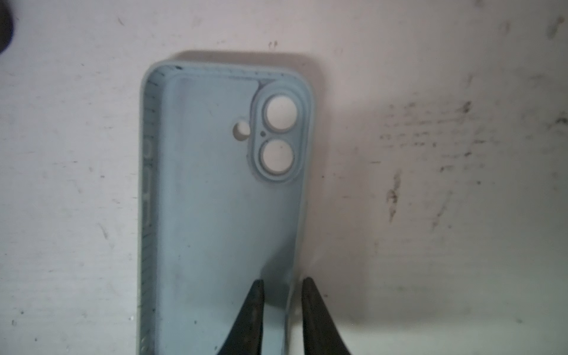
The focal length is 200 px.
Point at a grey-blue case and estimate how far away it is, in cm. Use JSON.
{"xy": [222, 212], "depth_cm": 9.5}
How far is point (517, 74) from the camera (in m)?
0.079
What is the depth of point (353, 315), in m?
0.096
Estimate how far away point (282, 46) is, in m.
0.086
